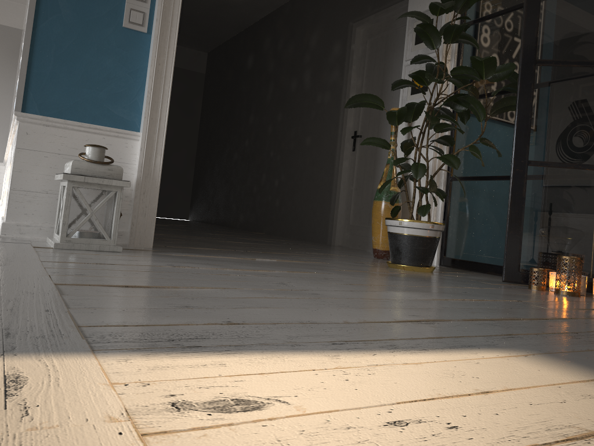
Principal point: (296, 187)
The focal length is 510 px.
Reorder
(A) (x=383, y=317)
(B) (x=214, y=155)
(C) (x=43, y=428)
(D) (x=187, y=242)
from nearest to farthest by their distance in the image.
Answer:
(C) (x=43, y=428) → (A) (x=383, y=317) → (D) (x=187, y=242) → (B) (x=214, y=155)

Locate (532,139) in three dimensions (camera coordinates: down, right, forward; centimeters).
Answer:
(-26, 127, 277)

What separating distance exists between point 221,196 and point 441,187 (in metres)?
4.62

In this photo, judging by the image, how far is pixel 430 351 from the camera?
1.03m

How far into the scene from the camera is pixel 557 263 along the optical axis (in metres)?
2.49

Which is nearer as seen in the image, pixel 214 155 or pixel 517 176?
pixel 517 176

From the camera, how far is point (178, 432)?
21.3 inches

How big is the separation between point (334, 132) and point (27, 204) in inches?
134

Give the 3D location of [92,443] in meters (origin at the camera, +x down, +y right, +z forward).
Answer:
(0.25, -0.20, 0.49)

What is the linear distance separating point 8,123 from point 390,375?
324 inches

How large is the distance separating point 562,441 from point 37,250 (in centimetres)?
201

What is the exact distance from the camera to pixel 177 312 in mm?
1147

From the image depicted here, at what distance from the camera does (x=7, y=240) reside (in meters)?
2.29

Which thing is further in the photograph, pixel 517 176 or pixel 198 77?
pixel 198 77

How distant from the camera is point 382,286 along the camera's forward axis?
206 cm

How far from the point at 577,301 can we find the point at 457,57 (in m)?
2.12

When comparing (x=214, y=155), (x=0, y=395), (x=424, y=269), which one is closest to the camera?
(x=0, y=395)

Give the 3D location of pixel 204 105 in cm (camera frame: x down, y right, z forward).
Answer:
(-143, -162, 899)

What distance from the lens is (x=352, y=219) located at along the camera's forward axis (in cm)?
510

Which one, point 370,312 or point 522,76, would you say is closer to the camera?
point 370,312

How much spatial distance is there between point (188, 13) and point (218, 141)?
198 cm

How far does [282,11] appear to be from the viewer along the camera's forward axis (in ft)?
22.1

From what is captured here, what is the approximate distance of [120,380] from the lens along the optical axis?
0.68 meters
